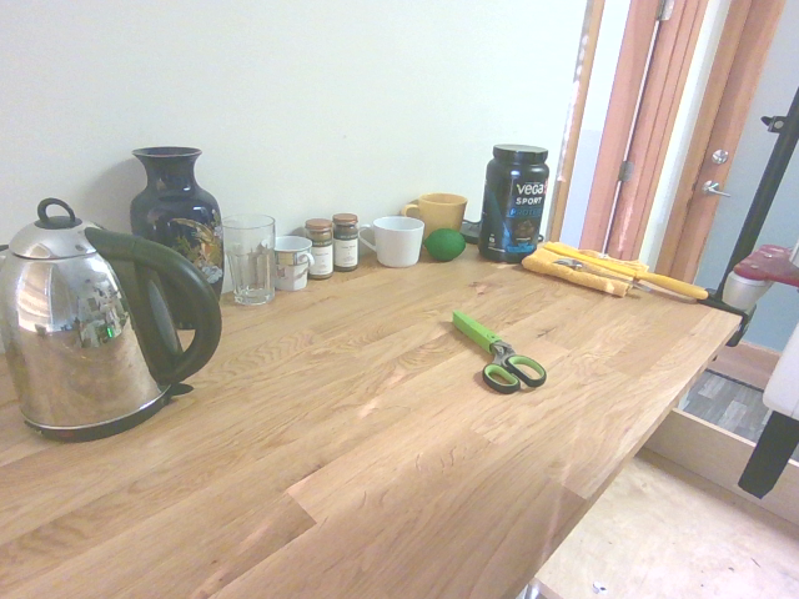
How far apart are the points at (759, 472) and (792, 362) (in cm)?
12.5
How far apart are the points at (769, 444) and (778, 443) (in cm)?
0.6
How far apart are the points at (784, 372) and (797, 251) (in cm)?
10.4
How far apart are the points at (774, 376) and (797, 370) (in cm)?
1.3
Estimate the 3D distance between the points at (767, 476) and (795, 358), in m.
0.128
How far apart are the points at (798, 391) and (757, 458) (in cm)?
9.9
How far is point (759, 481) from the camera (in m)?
0.380
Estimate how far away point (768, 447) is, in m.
0.365
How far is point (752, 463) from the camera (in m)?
0.379
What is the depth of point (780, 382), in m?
0.310
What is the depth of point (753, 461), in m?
0.377
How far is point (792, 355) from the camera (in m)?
0.304
